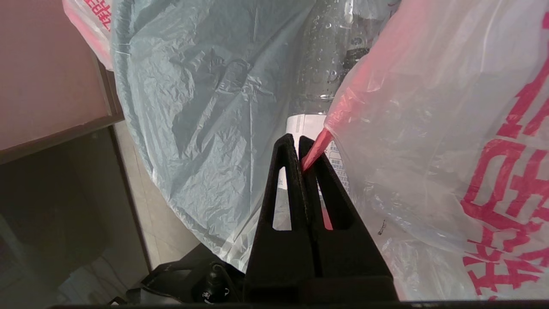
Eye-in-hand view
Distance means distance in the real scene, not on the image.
> So how far is point x=123, y=255 from point x=14, y=87? Reply in plain English.
The real-world distance between point x=123, y=255 and point x=14, y=87 is approximately 0.670 m.
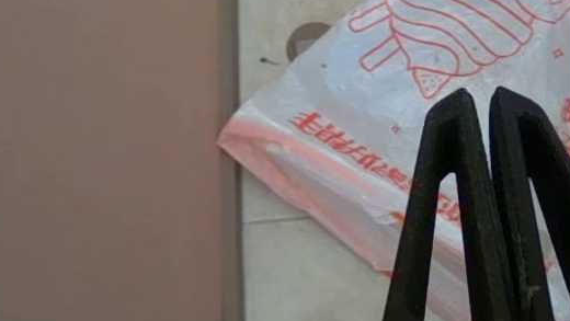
> So how far is point x=215, y=9 from point x=372, y=113? Reply in plain English.
The real-world distance between point x=215, y=9 and point x=372, y=113 is approximately 0.215 m.
